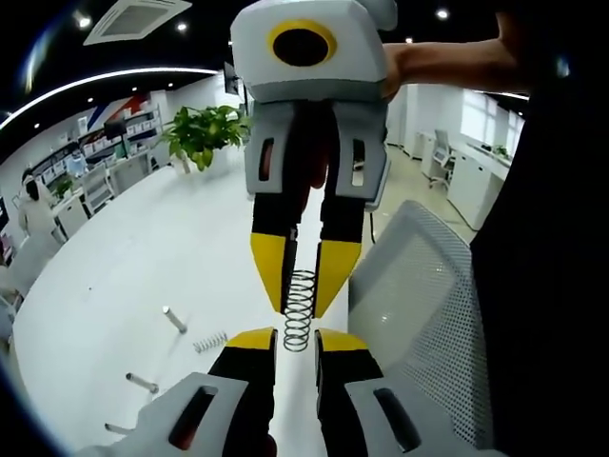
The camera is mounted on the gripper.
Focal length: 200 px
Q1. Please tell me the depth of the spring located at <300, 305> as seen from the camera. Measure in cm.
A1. About 12 centimetres

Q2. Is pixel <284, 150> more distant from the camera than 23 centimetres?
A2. No

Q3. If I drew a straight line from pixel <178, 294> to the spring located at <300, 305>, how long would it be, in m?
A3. About 0.29 metres

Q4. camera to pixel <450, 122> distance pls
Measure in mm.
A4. About 2478 millimetres

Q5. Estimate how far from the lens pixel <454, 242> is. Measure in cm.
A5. About 17 centimetres

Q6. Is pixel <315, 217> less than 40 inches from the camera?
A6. Yes

